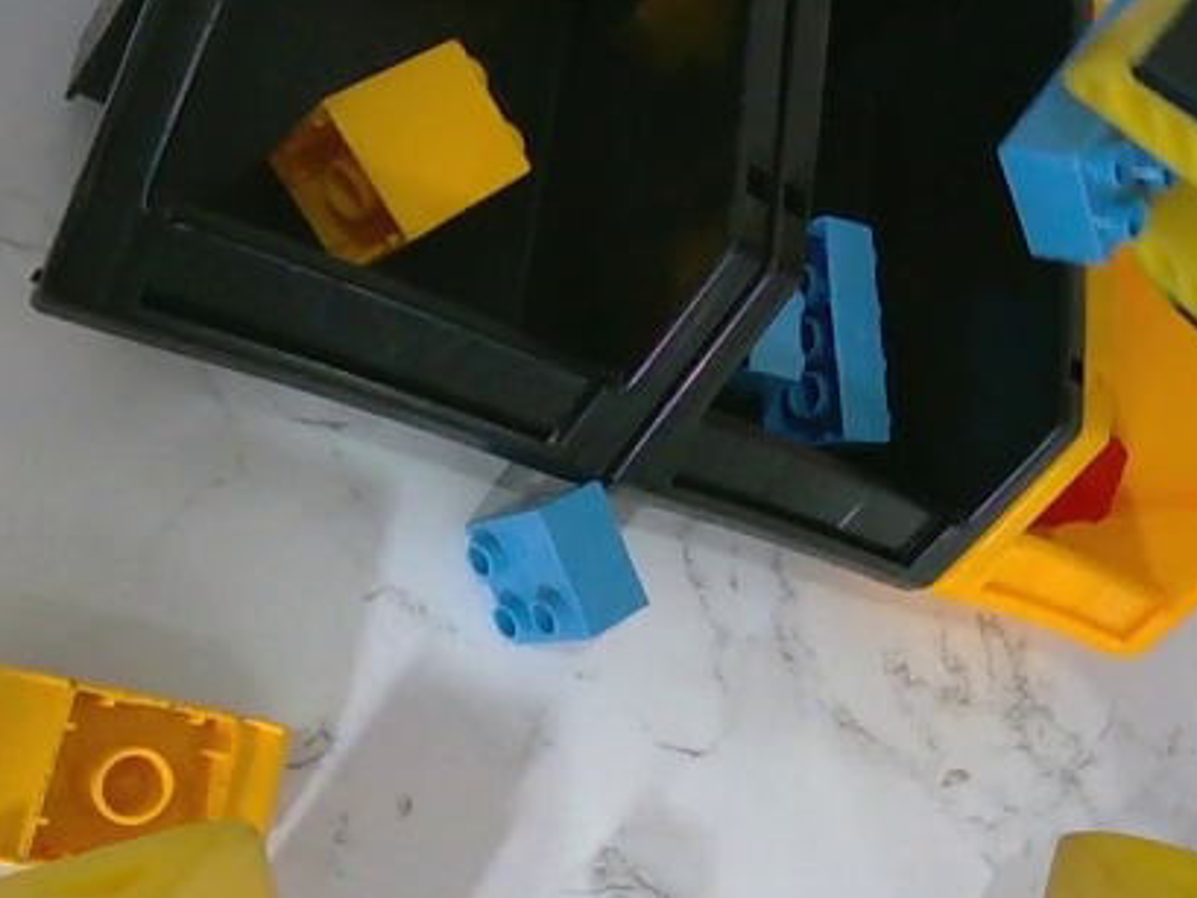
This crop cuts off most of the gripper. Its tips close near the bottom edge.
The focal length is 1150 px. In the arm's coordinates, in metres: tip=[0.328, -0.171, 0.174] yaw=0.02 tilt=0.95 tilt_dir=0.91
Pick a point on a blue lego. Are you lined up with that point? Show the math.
Blue lego: at (1063, 168)
Spot straight below the gripper: (131, 796)
Gap right in the picture ≈ 0.153 m
Gap up in the picture ≈ 0.133 m
Picture right, in the arm's axes = (cos(yaw), sin(yaw)) = (cos(0.02), sin(0.02)) = (1.000, 0.020)
Picture up, in the arm's axes = (-sin(yaw), cos(yaw)) = (-0.020, 1.000)
Move = gap right × picture right + gap up × picture up = 0.153 × (1.000, 0.020) + 0.133 × (-0.020, 1.000) = (0.150, 0.136) m
Target = tip + move = (0.328, -0.171) + (0.150, 0.136) = (0.478, -0.035) m
Length of the move = √(0.150² + 0.136²) = 0.202 m
Lined up (within 0.02 m)? 0.202 ≥ 0.02, so no
